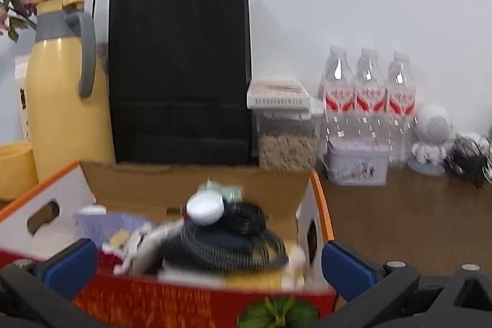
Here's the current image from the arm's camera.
the white bottle cap @ 206,207 measured width = 3.2 centimetres
camera proximity the black paper bag vs the yellow thermos jug = The yellow thermos jug
the white bottle cap @ 206,207 depth estimate = 27.6 centimetres
